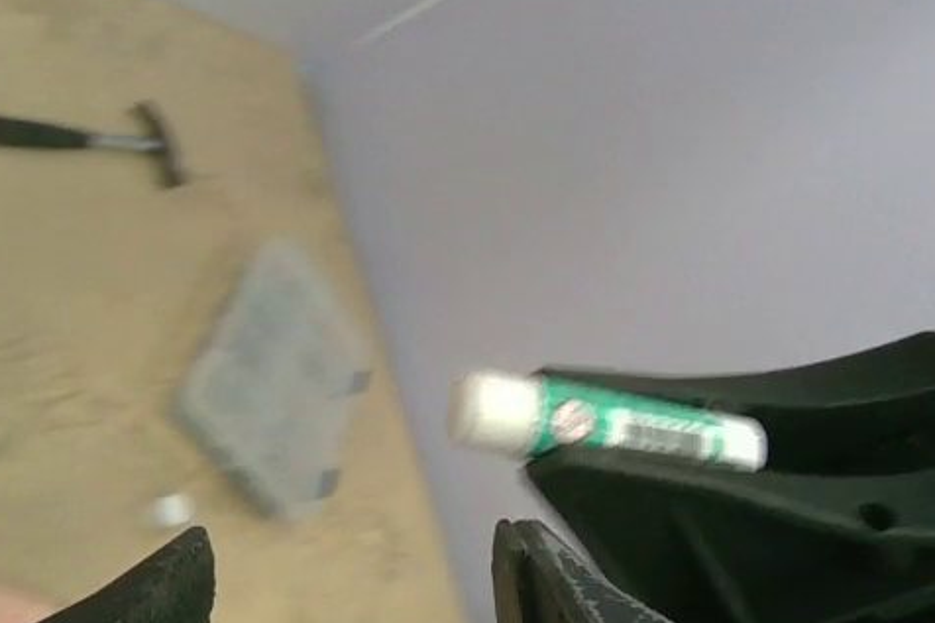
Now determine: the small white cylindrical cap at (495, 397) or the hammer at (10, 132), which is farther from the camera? the hammer
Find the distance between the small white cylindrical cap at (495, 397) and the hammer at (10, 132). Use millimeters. 458 mm
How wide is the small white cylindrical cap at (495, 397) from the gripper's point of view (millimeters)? 19 mm
